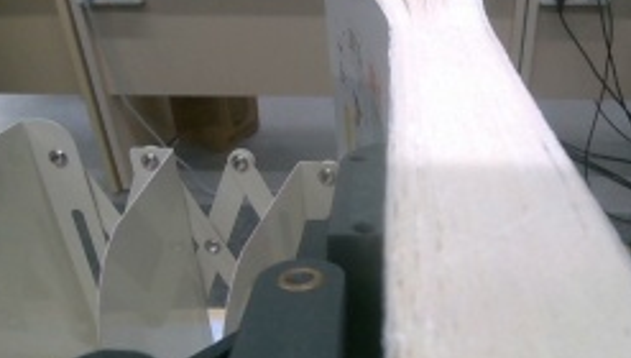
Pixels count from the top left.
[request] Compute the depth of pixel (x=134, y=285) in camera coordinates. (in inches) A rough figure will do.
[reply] approx. 11 in
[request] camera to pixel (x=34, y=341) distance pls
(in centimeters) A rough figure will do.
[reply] approx. 31 cm
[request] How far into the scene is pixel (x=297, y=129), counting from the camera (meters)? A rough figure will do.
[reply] approx. 2.09 m
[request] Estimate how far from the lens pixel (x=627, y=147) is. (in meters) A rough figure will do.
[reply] approx. 1.80 m
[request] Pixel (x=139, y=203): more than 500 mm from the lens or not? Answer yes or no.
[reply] no
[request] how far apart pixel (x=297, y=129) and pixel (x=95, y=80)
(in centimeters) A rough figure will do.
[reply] approx. 73 cm
